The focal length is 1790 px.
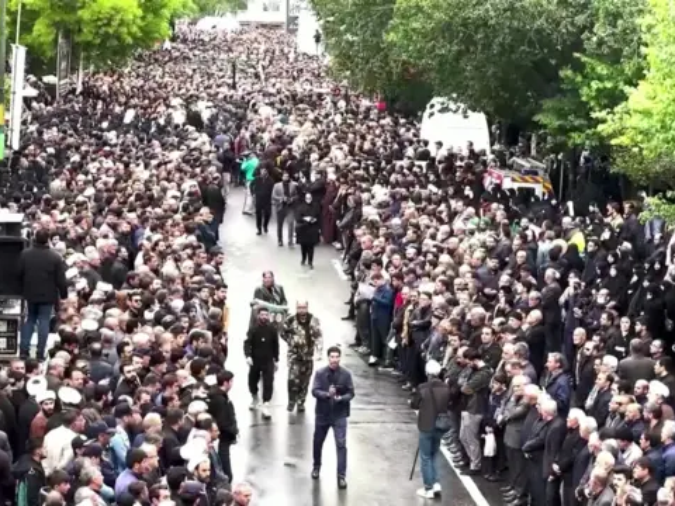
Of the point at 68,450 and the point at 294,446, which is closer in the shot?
the point at 68,450

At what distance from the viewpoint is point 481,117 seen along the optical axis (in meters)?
39.1

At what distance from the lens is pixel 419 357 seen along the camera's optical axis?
72.1 feet

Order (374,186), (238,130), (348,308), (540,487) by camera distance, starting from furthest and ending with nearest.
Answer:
1. (238,130)
2. (374,186)
3. (348,308)
4. (540,487)

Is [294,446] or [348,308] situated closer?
[294,446]

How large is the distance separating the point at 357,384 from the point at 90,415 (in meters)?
8.65

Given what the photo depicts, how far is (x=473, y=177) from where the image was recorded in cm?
3380

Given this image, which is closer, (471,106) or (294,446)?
(294,446)

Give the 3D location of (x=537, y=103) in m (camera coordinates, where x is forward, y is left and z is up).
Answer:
(35.39, -3.96, 2.96)

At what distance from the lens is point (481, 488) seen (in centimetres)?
1811

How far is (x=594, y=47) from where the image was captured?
3230 cm

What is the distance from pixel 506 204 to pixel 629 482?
17111 millimetres

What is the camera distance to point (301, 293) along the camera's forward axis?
28.2m

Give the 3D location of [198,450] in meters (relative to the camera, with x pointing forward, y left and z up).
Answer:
(13.81, 1.07, -1.53)

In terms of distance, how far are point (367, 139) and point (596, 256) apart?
16337 mm

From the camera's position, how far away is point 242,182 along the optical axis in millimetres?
41062

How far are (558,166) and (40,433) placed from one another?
1005 inches

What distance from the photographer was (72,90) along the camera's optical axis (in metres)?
52.7

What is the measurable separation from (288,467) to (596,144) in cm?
1552

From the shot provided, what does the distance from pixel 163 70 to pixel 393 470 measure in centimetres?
5286

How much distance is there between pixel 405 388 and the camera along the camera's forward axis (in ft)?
73.6

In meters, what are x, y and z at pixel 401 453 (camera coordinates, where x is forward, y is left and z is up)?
(19.33, -0.69, -2.17)

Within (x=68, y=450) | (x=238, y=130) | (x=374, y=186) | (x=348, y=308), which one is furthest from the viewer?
(x=238, y=130)
